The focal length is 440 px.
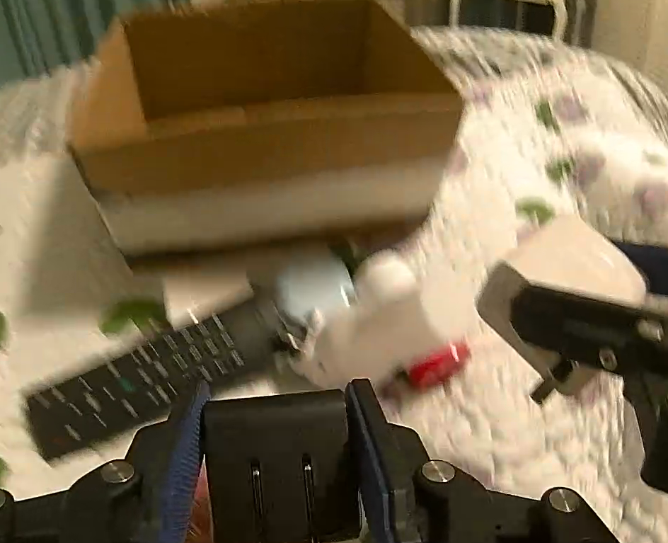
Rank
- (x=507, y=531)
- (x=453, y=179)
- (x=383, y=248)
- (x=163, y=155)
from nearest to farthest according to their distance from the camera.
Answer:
1. (x=507, y=531)
2. (x=163, y=155)
3. (x=383, y=248)
4. (x=453, y=179)

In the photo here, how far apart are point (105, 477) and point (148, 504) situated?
1.0 centimetres

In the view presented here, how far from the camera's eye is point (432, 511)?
0.073 metres

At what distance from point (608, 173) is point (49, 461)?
1.444 ft

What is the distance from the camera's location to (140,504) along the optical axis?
0.225 feet

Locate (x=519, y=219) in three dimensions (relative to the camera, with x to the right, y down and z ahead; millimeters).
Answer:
(143, -40, 311)

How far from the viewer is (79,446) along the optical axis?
0.576ft

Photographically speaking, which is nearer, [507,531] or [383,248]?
[507,531]

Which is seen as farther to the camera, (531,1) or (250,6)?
(531,1)

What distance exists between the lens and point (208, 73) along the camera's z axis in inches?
13.42

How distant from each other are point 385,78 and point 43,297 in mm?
305

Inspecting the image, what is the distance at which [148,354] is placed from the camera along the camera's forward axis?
205mm

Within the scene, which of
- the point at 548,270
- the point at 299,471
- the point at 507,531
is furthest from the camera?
the point at 548,270

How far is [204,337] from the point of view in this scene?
217 mm

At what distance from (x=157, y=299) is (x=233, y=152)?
0.363ft

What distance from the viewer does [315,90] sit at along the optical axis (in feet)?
1.272

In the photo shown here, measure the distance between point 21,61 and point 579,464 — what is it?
2.438 meters

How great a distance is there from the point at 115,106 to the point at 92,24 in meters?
2.035

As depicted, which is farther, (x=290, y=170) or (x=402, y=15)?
(x=402, y=15)

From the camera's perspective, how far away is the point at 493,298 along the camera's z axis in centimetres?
13.5

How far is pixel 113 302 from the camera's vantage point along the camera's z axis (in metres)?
0.246

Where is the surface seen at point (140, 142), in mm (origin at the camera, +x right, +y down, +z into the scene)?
(-90, -62, 185)

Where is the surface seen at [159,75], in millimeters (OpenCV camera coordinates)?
(-145, -170, 325)
